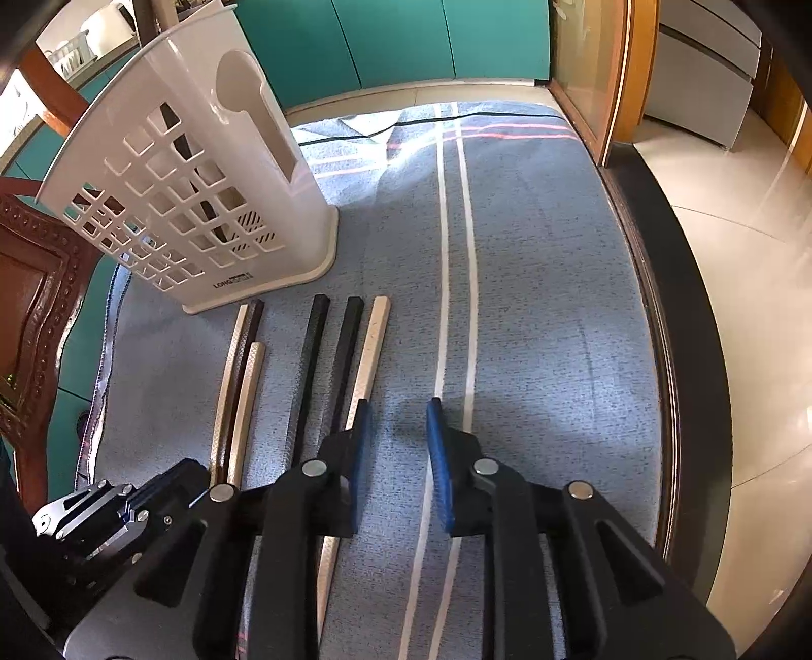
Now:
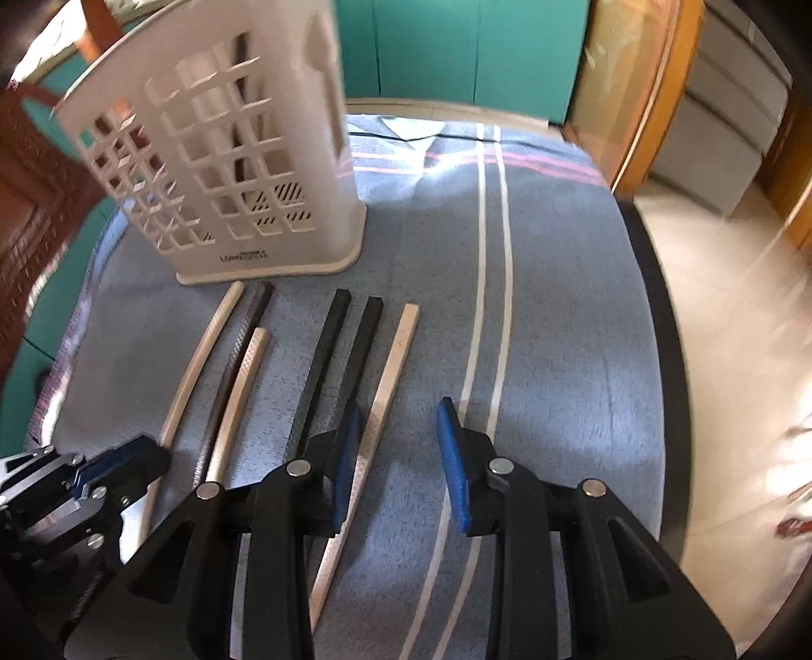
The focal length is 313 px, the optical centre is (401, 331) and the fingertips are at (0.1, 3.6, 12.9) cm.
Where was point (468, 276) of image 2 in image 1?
[432, 260]
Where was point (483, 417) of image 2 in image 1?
[459, 397]
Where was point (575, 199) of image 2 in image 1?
[540, 161]
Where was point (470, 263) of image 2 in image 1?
[433, 247]
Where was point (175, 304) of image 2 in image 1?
[184, 333]
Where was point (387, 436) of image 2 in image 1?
[371, 424]
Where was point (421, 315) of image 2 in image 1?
[392, 305]
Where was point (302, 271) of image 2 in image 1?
[286, 284]
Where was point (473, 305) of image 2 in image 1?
[439, 288]
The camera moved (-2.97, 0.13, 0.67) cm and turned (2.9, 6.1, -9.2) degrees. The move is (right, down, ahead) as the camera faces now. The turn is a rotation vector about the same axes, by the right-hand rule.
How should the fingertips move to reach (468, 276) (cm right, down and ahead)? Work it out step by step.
In image 1: (432, 260)
Lens distortion: small
With the camera's turn undone = (432, 260) rotated by (-2.9, -6.1, 9.2) degrees = (408, 280)
Parallax in x = 408 - 468 = -60 px
Pixels from centre = 408 - 401 = 7 px
Depth = (focal length × move right - pixels from centre × move ahead) / parallax = (313 × (-2.97) - 7 × 0.67) / (-60) = (-929.61 - 4.69) / (-60) = -934.3 / (-60) = 15.6 cm
Right of the camera = (x - centre x) × depth / focal length = (468 - 401) × 15.6 / 313 = 3.3 cm
Down from the camera = (y - centre y) × depth / focal length = (276 - 331) × 15.6 / 313 = -2.7 cm
From the fingertips = (right, down, depth) - fingertips = (3.3, -2.7, 15.6) - (0.1, 3.6, 12.9) = (3.2, -6.3, 2.7) cm
Between the fingers? no
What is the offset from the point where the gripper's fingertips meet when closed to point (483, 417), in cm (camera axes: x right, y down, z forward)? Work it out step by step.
In image 1: (459, 397)
Lens distortion: small
With the camera's turn undone = (459, 397) rotated by (-2.9, -6.1, 9.2) degrees = (413, 419)
Parallax in x = 413 - 483 = -70 px
Pixels from centre = 413 - 401 = 12 px
Depth = (focal length × move right - pixels from centre × move ahead) / parallax = (313 × (-2.97) - 12 × 0.67) / (-70) = (-929.61 - 8.04) / (-70) = -937.65 / (-70) = 13.4 cm
Right of the camera ≈ 3.7 cm
Down from the camera ≈ 3.9 cm
From the fingertips = (right, down, depth) - fingertips = (3.7, 3.9, 13.4) - (0.1, 3.6, 12.9) = (3.6, 0.3, 0.5) cm
Between the fingers? maybe
